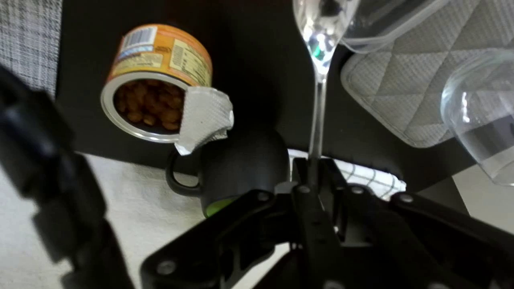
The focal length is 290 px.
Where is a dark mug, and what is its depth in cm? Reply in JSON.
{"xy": [245, 159], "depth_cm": 29.2}
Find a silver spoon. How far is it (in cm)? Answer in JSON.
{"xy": [323, 16], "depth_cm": 14.4}
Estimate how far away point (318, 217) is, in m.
0.101
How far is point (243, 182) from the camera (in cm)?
28.1
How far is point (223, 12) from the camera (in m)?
0.242
